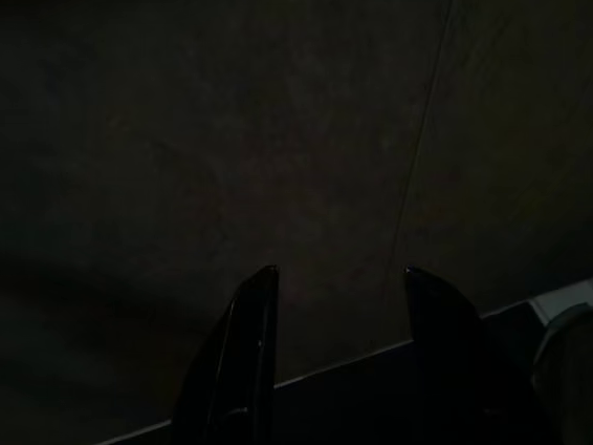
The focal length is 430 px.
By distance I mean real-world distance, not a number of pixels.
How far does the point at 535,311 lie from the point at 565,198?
0.41 meters

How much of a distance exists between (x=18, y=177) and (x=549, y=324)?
2.802ft

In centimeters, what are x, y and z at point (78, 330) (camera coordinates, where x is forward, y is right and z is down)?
(39.3, -20.1, 9.9)

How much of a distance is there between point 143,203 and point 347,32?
0.17 metres

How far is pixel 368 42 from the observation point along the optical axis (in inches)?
9.81

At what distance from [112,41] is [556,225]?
0.54 metres

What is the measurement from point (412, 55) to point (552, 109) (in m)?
0.17

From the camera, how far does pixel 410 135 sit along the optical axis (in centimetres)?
32.3

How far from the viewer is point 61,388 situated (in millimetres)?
477

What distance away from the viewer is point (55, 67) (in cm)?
20.9

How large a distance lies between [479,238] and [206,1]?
408 millimetres

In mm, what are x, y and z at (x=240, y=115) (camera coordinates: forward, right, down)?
(264, -35, -66)

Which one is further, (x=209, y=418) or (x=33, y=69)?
(x=33, y=69)

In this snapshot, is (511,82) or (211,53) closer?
(211,53)

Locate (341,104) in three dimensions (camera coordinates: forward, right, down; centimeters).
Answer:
(28.0, 3.0, -7.8)

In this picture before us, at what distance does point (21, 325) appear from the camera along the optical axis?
363mm

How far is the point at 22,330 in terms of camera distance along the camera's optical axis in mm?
369

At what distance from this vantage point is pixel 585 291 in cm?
81.1

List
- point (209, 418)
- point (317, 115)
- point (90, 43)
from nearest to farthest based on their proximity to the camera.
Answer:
point (209, 418), point (90, 43), point (317, 115)

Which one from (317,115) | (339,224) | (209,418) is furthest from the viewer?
(339,224)

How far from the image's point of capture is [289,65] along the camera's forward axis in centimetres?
24.6

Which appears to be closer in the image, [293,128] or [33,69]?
[33,69]

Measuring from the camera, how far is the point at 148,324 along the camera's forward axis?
0.42 m
